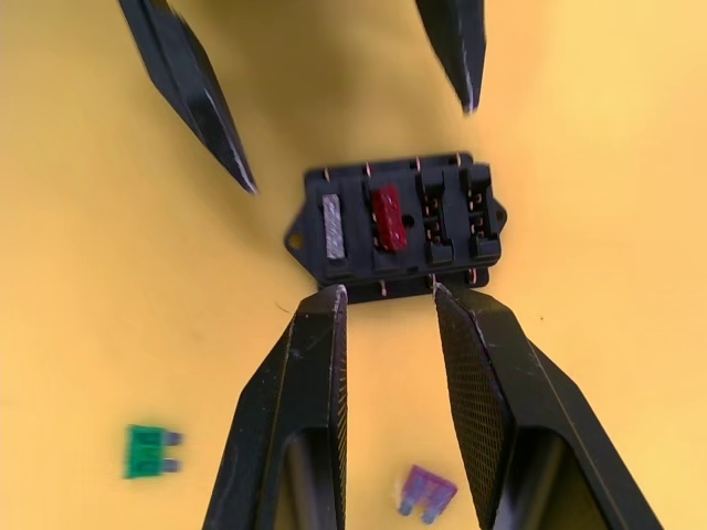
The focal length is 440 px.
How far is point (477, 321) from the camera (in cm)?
7.4
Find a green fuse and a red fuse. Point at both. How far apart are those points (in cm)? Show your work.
Green fuse: pixel (146, 460), depth ≈ 16.1 cm
Red fuse: pixel (387, 201), depth ≈ 15.0 cm
Difference across the image ≈ 13.1 cm
Depth difference = 16.1 - 15.0 = 1.1 cm
Straight-line distance = √(difference across the image² + depth difference²) = √(13.1² + 1.1²) = 13.1 cm
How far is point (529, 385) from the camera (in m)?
0.063
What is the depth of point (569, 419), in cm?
6.0
